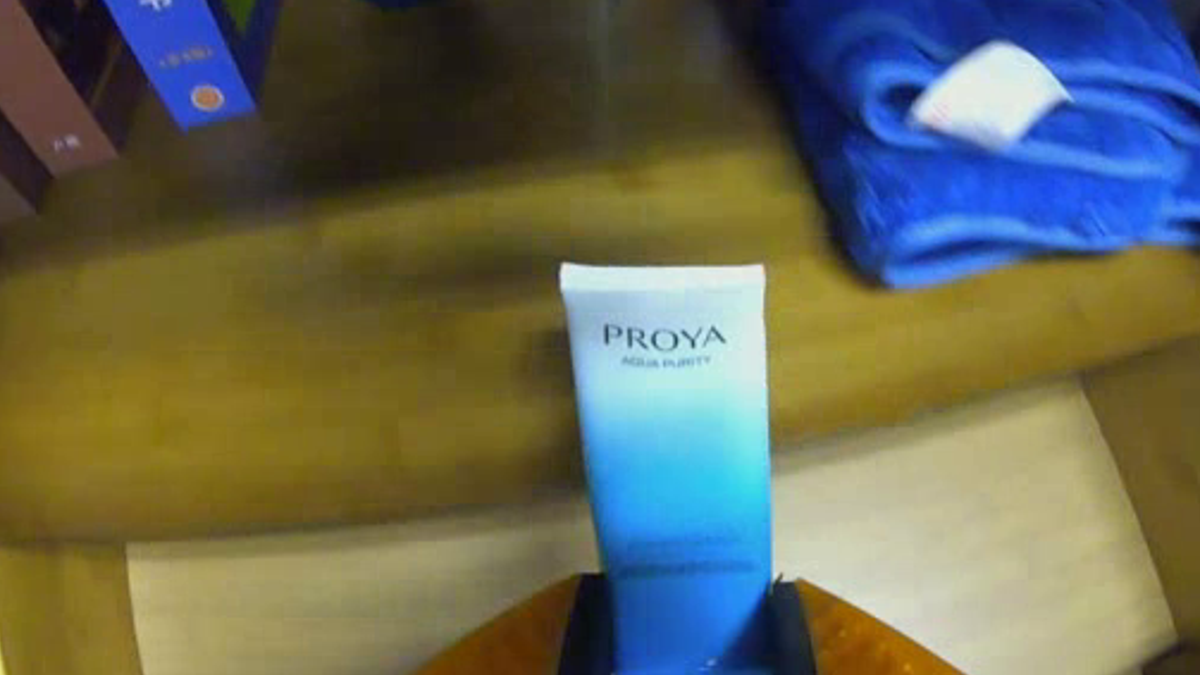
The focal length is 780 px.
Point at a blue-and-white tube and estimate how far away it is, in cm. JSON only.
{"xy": [671, 494], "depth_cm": 14.0}
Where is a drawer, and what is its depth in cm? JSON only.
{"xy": [972, 542], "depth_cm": 32.4}
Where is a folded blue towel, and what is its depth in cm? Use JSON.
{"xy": [984, 77], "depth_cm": 22.0}
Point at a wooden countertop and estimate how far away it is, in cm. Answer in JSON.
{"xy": [304, 351], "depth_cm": 22.6}
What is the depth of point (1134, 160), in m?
0.237
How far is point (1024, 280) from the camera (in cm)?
26.5
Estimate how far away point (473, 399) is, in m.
0.225
